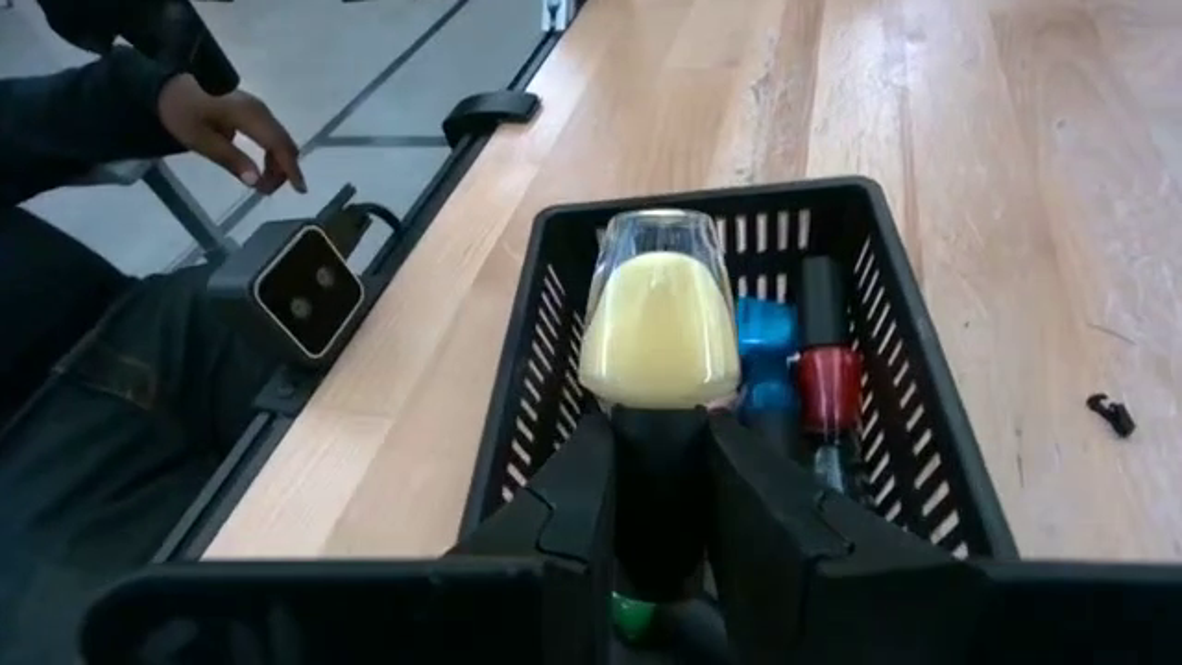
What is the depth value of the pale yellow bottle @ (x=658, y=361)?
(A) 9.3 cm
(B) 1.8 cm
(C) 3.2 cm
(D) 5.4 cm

(A) 9.3 cm

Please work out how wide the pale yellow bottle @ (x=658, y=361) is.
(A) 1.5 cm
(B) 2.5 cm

(B) 2.5 cm

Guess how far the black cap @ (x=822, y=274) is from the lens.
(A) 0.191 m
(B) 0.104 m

(A) 0.191 m

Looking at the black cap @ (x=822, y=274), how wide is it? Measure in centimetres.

1.4 cm

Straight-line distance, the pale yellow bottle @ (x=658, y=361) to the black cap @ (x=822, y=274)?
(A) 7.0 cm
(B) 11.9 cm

(B) 11.9 cm

